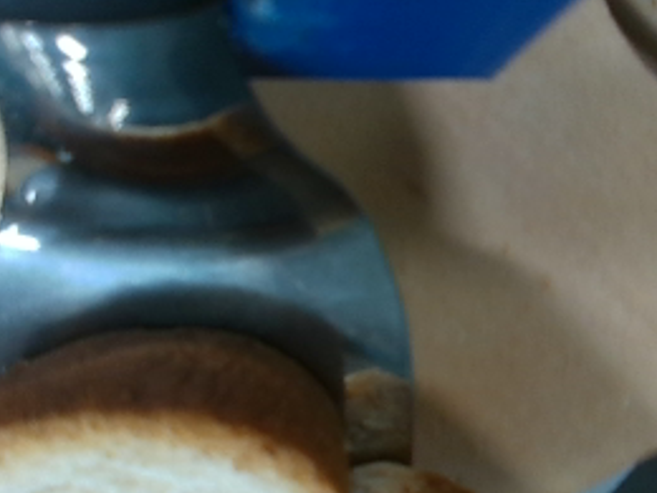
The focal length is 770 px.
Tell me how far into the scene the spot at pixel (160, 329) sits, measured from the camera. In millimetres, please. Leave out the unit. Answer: 77
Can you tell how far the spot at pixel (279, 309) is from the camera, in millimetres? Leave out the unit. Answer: 79
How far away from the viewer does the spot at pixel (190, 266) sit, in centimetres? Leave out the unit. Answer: 7.6
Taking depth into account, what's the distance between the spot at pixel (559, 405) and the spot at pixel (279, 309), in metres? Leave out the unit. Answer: 0.070
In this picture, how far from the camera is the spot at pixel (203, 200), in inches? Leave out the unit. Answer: 3.0
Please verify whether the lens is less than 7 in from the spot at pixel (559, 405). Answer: yes
